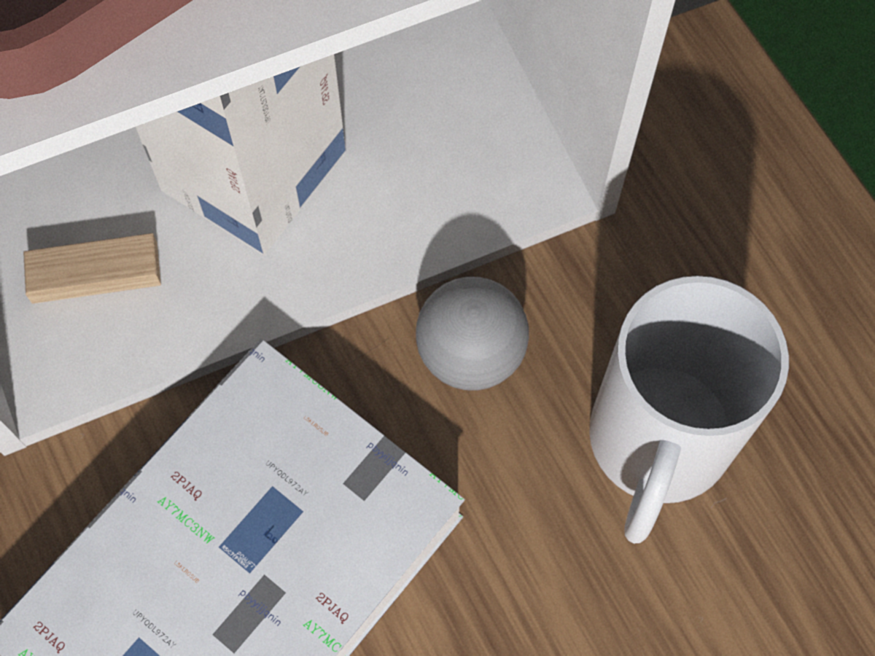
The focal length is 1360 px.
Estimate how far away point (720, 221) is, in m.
0.735
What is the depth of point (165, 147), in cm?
66.2
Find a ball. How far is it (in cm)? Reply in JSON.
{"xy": [472, 333], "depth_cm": 65.1}
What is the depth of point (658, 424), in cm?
57.7
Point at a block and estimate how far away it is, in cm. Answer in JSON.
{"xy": [91, 268], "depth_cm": 69.5}
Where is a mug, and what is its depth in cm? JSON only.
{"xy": [692, 381], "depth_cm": 69.7}
